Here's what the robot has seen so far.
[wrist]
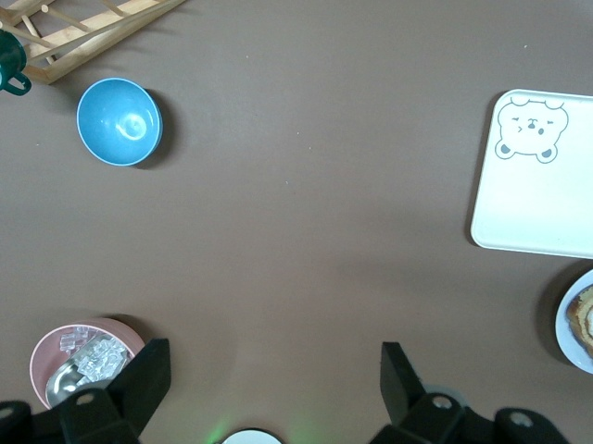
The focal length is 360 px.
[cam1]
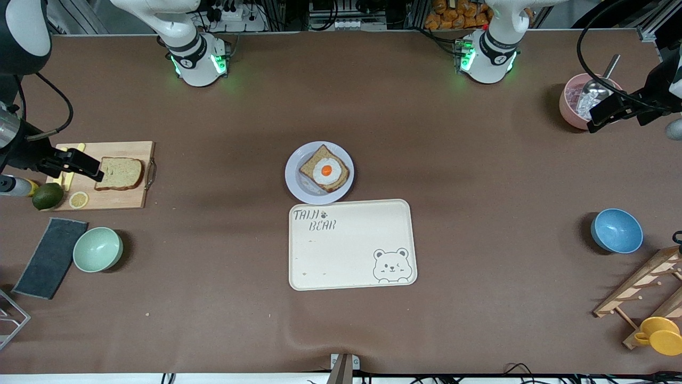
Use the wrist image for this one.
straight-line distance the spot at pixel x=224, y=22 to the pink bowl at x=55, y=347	25 inches
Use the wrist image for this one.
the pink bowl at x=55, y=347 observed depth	25 inches
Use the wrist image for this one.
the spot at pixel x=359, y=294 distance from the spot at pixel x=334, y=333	4 inches
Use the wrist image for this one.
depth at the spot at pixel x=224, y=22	23 inches
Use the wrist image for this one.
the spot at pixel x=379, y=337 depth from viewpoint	26 inches
